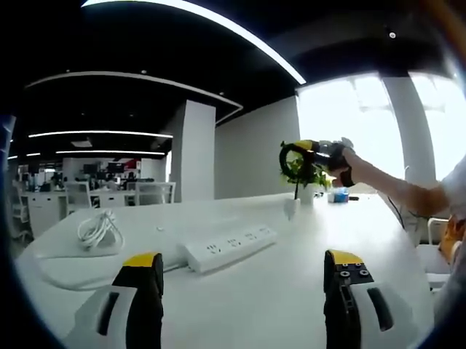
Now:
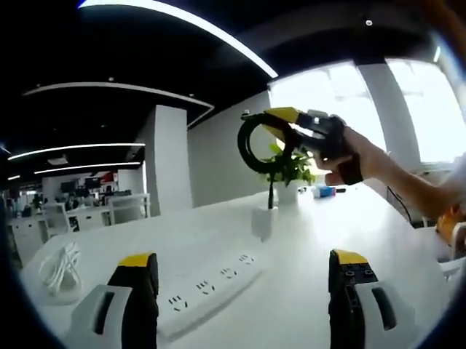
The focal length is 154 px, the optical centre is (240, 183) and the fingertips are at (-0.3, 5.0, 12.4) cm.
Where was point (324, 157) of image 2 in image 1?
[330, 168]
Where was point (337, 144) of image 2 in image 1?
[338, 160]
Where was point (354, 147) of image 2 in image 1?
[349, 161]
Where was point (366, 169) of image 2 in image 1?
[356, 176]
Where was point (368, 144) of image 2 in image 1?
[358, 159]
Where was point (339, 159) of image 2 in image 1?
[340, 170]
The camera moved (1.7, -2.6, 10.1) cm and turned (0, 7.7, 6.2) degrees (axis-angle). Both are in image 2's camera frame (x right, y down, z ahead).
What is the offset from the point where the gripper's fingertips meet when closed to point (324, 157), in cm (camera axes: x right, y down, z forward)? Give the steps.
In image 1: (330, 168)
Lens distortion: too large to triangulate
Depth ≈ 22.7 cm
Right of the camera ≈ 14.1 cm
Down from the camera ≈ -4.3 cm
Offset = (right, down, depth) - fingertips = (14.1, -4.3, 22.7) - (-0.3, 5.0, 12.4) = (14.4, -9.3, 10.3) cm
If I closed now, would that point be between the fingertips? no
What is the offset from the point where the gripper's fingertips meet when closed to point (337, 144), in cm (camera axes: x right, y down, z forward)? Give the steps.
In image 1: (338, 160)
Lens distortion: too large to triangulate
Depth ≈ 19.9 cm
Right of the camera ≈ 15.1 cm
Down from the camera ≈ -6.1 cm
Offset = (right, down, depth) - fingertips = (15.1, -6.1, 19.9) - (-0.3, 5.0, 12.4) = (15.4, -11.1, 7.5) cm
If I closed now, would that point be between the fingertips? no
